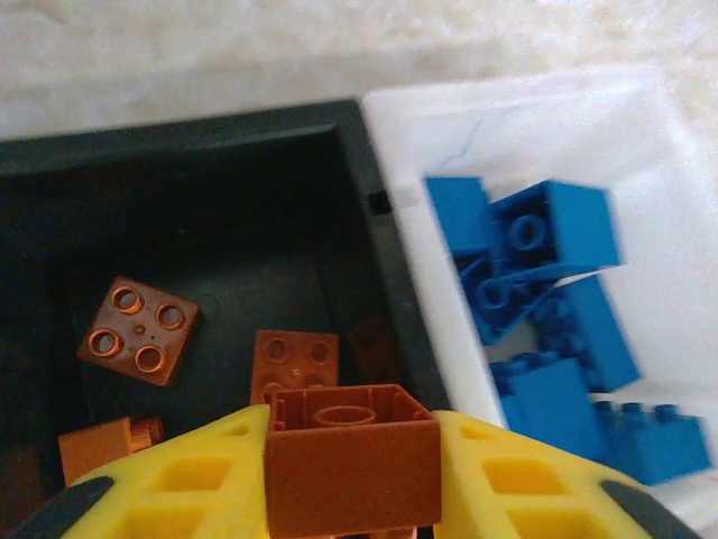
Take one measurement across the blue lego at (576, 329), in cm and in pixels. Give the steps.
Actual span ~ 4.6 cm
Edges: (558, 287), (602, 390)
Apparent span = sqrt((602 - 558)**2 + (390 - 287)**2) = 112 px
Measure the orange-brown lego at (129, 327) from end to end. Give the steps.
Actual span ~ 3.1 cm
Edges: (97, 316), (184, 347)
Apparent span = sqrt((184 - 97)**2 + (347 - 316)**2) = 92 px
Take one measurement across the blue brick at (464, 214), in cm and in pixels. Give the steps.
Actual span ~ 3.3 cm
Edges: (452, 178), (477, 252)
Apparent span = sqrt((477 - 452)**2 + (252 - 178)**2) = 78 px
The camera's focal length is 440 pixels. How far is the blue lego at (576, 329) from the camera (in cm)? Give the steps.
Depth = focal length * actual span / apparent span = 440 * 4.6 / 112 = 18.1 cm
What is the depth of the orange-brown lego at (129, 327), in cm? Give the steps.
Depth = focal length * actual span / apparent span = 440 * 3.1 / 92 = 14.8 cm
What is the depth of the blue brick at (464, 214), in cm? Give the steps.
Depth = focal length * actual span / apparent span = 440 * 3.3 / 78 = 18.6 cm
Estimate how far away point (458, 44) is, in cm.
24.7
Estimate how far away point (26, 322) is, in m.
0.130
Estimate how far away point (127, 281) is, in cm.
15.7
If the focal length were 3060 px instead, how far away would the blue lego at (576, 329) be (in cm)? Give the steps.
Depth = focal length * actual span / apparent span = 3060 * 4.6 / 112 = 125.7 cm
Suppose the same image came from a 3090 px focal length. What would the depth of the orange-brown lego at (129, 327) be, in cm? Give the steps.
Depth = focal length * actual span / apparent span = 3090 * 3.1 / 92 = 104.1 cm
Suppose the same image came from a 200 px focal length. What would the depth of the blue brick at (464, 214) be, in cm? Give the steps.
Depth = focal length * actual span / apparent span = 200 * 3.3 / 78 = 8.5 cm
